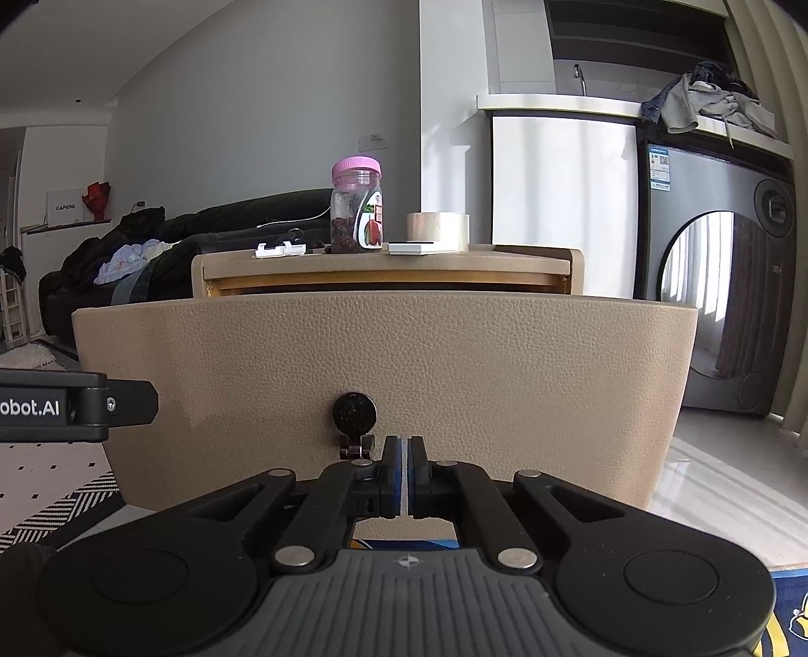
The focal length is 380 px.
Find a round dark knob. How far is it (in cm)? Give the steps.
Pixel: (354, 409)
Endpoints: (332, 414), (376, 414)
Size in the image = 376 − 332 = 44 px
Real size ≈ 2.2 cm
Distance from the camera = focal length × real size / size in the image = 380 × 2.2 / 44 = 19.0 cm
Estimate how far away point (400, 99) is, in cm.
158.1
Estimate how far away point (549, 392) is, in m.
0.17
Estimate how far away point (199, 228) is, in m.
1.90
